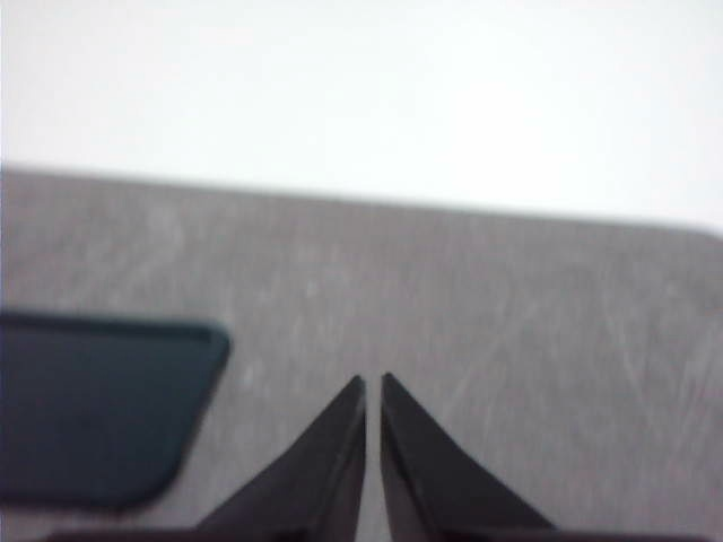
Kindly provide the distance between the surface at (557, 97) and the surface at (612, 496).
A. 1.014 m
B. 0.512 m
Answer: B.
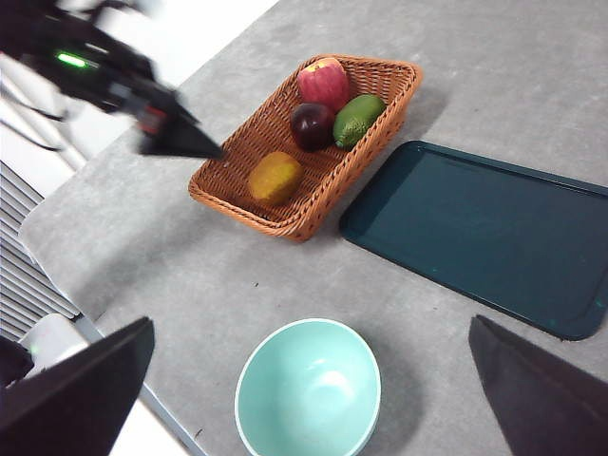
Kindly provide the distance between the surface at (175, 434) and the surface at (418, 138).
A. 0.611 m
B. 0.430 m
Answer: B.
